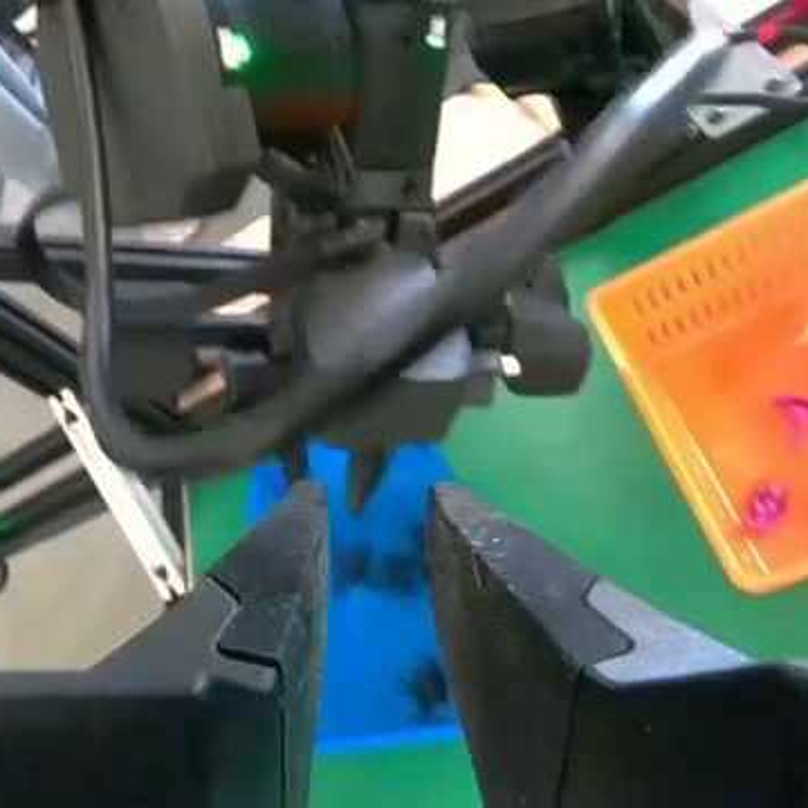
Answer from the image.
[request] Which is closer to the end-of-arm tool, the orange tray at (793, 306) or the small black spider at (425, 681)?
[reply] small black spider
